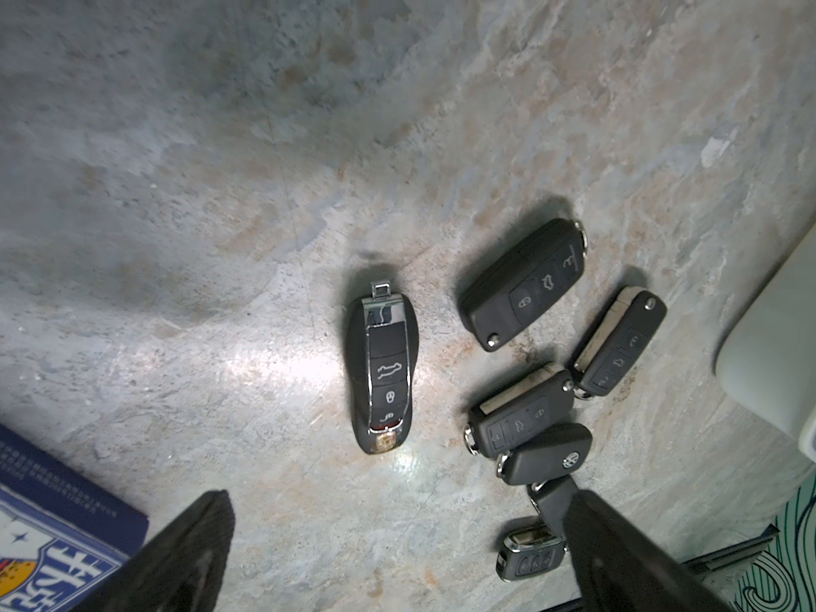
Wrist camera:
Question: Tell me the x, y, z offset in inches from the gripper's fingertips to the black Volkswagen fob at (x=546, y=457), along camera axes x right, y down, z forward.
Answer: (3.6, 1.3, 4.5)

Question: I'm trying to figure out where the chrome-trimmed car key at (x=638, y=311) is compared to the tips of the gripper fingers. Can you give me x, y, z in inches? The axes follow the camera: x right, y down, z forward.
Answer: (5.2, -2.0, 3.6)

